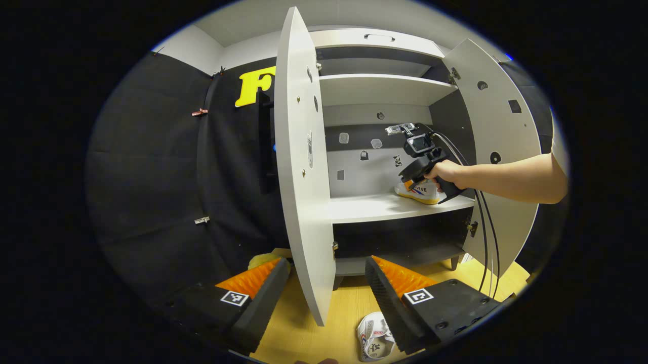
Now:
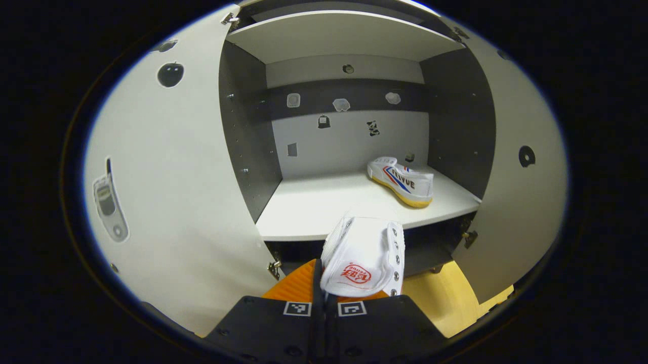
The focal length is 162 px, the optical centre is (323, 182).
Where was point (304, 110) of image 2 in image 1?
[350, 146]
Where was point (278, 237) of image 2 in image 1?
[342, 220]
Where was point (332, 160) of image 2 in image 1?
[369, 183]
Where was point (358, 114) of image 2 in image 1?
[387, 150]
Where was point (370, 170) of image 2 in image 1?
[397, 189]
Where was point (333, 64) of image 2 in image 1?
[370, 112]
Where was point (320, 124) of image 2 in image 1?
[361, 157]
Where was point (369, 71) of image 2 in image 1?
[394, 119]
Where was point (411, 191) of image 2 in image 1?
[425, 193]
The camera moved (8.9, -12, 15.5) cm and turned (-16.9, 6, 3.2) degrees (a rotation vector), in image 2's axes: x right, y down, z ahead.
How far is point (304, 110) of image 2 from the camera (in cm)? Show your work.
Same point in image 1: (350, 146)
Lens distortion: too large to triangulate
Depth by eye ~ 41.2 cm
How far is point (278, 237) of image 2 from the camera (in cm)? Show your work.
Same point in image 1: (342, 220)
Lens distortion: too large to triangulate
Depth by eye ~ 25.4 cm
